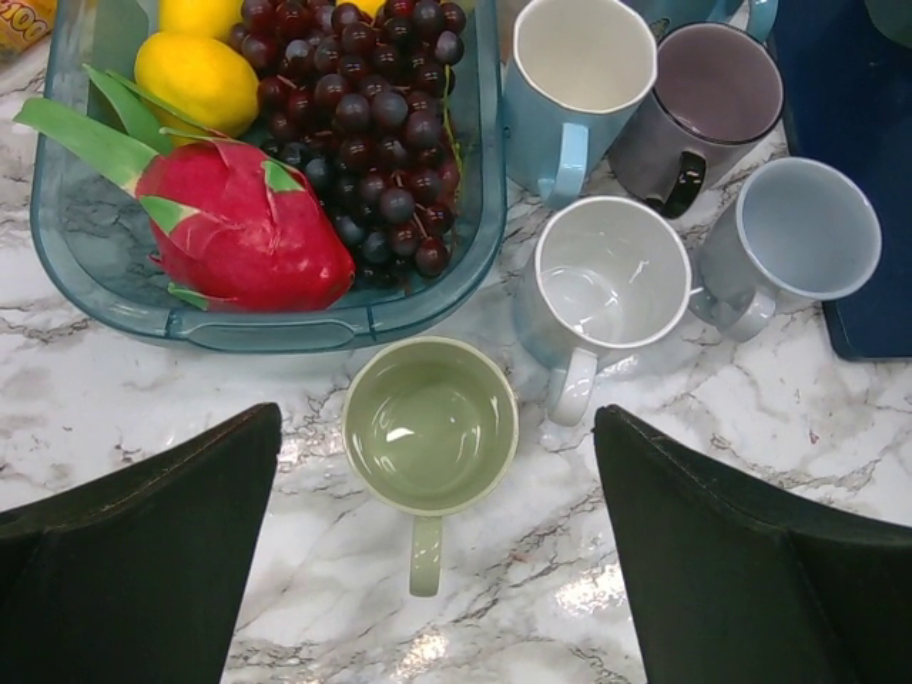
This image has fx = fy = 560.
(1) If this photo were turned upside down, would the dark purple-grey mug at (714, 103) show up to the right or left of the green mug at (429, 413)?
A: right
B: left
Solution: B: left
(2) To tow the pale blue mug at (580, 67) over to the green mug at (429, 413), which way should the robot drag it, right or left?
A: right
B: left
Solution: B: left
